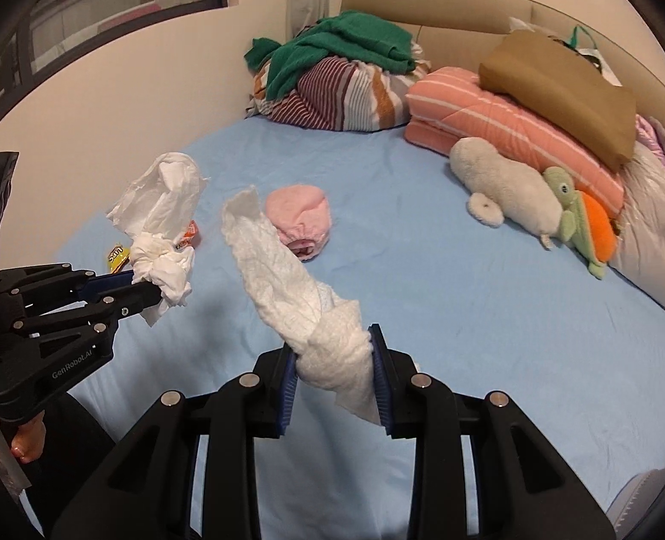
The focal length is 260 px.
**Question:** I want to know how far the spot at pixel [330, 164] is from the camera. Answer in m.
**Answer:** Approximately 0.572m.

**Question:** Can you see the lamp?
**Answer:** No.

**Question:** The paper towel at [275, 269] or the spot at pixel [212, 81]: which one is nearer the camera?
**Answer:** The paper towel at [275, 269].

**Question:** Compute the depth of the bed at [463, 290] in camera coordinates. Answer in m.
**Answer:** Approximately 0.346m.

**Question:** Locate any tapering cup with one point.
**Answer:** Not in the image.

